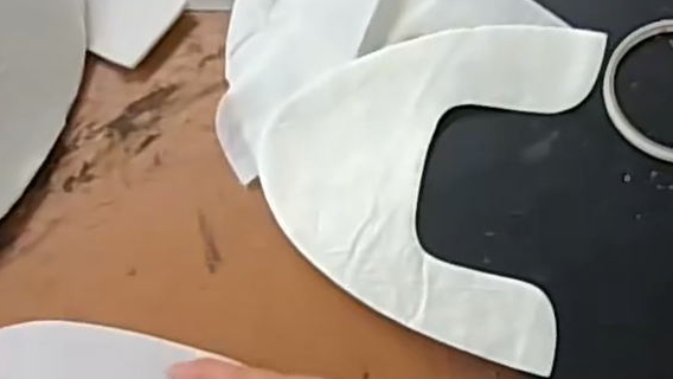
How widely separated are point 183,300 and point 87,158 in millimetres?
100

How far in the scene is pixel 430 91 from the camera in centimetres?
43.9

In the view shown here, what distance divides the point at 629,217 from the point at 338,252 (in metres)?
0.152

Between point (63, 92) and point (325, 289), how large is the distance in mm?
189

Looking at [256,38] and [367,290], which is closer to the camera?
[367,290]

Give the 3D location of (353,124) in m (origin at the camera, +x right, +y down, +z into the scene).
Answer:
(0.009, -0.034, 0.441)

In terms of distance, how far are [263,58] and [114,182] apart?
10.8cm

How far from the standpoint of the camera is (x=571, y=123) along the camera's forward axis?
1.422 ft

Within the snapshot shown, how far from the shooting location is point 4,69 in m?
0.460

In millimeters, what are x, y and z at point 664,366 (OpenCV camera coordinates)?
(157, 85, 379)

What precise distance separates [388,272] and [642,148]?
0.495ft

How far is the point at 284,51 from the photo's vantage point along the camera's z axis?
1.517ft

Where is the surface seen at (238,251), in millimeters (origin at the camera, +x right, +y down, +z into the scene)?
(-52, 34, 445)

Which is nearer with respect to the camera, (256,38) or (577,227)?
(577,227)

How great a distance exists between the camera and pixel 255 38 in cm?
47.0

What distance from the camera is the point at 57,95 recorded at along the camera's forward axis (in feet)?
1.565

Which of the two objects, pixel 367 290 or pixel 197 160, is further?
pixel 197 160

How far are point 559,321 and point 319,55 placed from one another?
19.2cm

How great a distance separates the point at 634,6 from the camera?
45.0 cm

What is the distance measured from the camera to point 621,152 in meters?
0.426

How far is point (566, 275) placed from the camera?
0.401 m
